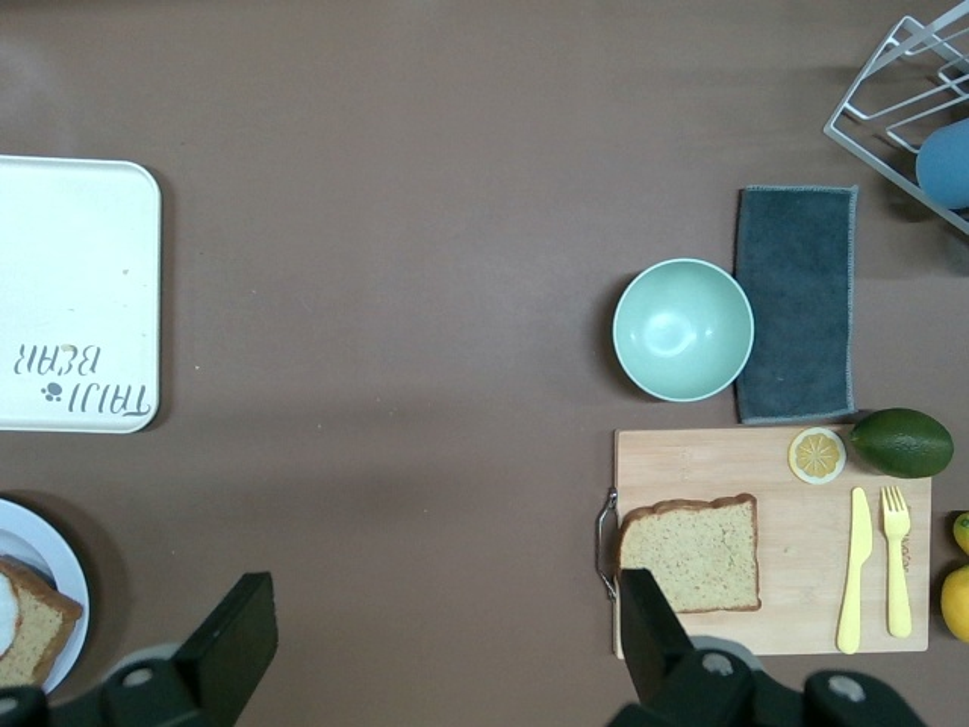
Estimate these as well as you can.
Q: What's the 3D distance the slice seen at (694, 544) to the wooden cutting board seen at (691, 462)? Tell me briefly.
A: roughly 0.084 m
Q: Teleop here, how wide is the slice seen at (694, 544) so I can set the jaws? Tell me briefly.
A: My estimate is 0.136 m.
